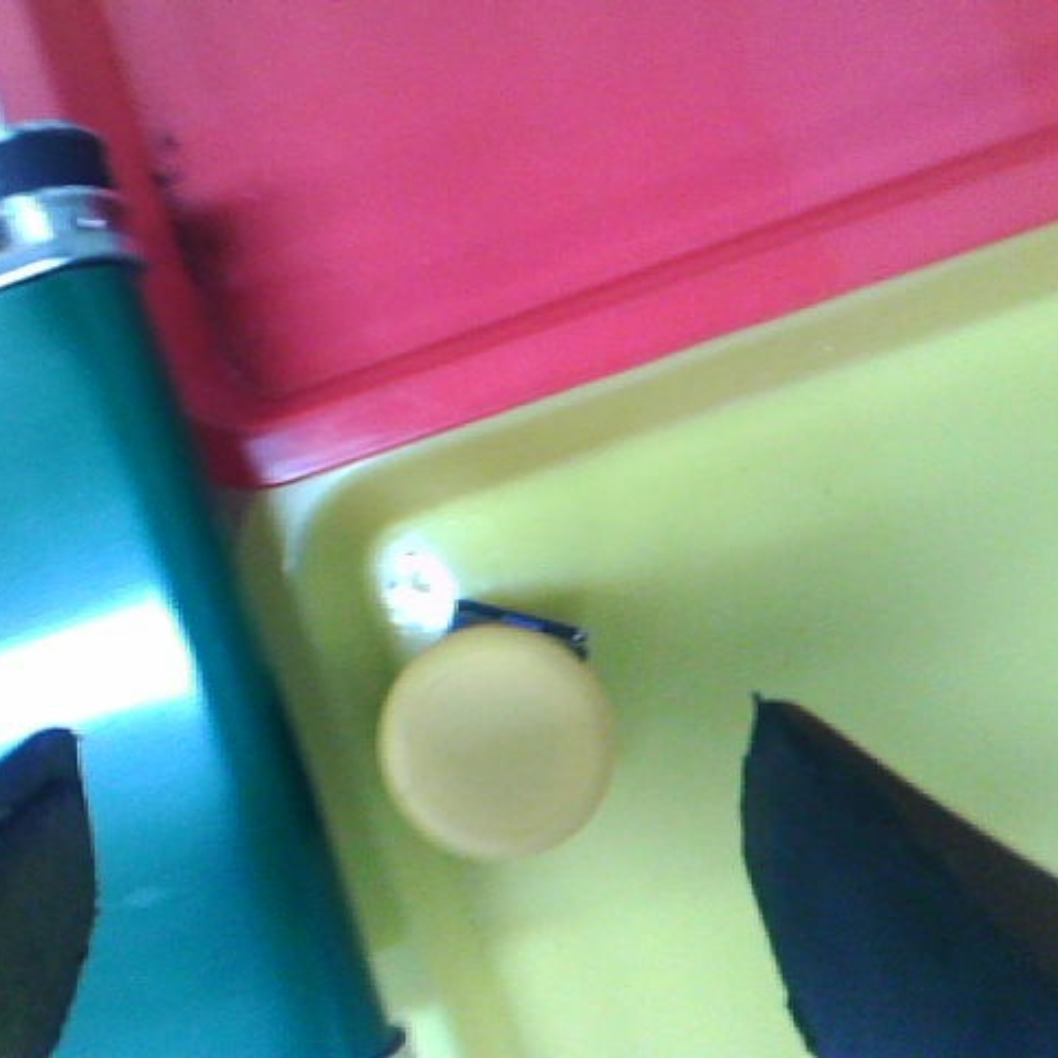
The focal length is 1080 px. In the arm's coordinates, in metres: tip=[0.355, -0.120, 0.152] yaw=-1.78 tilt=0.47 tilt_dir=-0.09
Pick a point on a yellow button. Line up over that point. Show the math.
Yellow button: pixel (494, 743)
Going straight down, the gripper lands at: (453, 741)
Gap right in the picture ≈ 0.006 m
Gap up in the picture ≈ -0.001 m
Picture right, in the arm's axes = (cos(yaw), sin(yaw)) = (cos(-1.78), sin(-1.78)) = (-0.208, -0.978)
Picture up, in the arm's axes = (-sin(yaw), cos(yaw)) = (0.978, -0.208)
Move = gap right × picture right + gap up × picture up = 0.006 × (-0.208, -0.978) + (-0.001) × (0.978, -0.208) = (-0.002, -0.006) m
New position = tip + move = (0.355, -0.120) + (-0.002, -0.006) = (0.353, -0.126) m
Distance to move = √((-0.002)² + (-0.006)²) = 0.006 m
Lined up to begin with (within 0.02 m)? 0.006 < 0.02, so yes
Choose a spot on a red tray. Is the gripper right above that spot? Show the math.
Red tray: pixel (589, 179)
Going straight down, the gripper lands at: (453, 741)
Gap right in the picture ≈ 0.032 m
Gap up in the picture ≈ 0.119 m
Picture right, in the arm's axes = (cos(yaw), sin(yaw)) = (cos(-1.78), sin(-1.78)) = (-0.208, -0.978)
Picture up, in the arm's axes = (-sin(yaw), cos(yaw)) = (0.978, -0.208)
Move = gap right × picture right + gap up × picture up = 0.032 × (-0.208, -0.978) + 0.119 × (0.978, -0.208) = (0.110, -0.056) m
New position = tip + move = (0.355, -0.120) + (0.110, -0.056) = (0.465, -0.176) m
Distance to move = √(0.110² + (-0.056)²) = 0.123 m
Lined up (within 0.02 m)? 0.123 ≥ 0.02, so no
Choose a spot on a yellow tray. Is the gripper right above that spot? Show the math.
Yellow tray: pixel (854, 508)
Going straight down, the gripper lands at: (453, 741)
Gap right in the picture ≈ 0.088 m
Gap up in the picture ≈ 0.042 m
Picture right, in the arm's axes = (cos(yaw), sin(yaw)) = (cos(-1.78), sin(-1.78)) = (-0.208, -0.978)
Picture up, in the arm's axes = (-sin(yaw), cos(yaw)) = (0.978, -0.208)
Move = gap right × picture right + gap up × picture up = 0.088 × (-0.208, -0.978) + 0.042 × (0.978, -0.208) = (0.023, -0.095) m
New position = tip + move = (0.355, -0.120) + (0.023, -0.095) = (0.378, -0.215) m
Distance to move = √(0.023² + (-0.095)²) = 0.098 m
Lined up (within 0.02 m)? 0.098 ≥ 0.02, so no
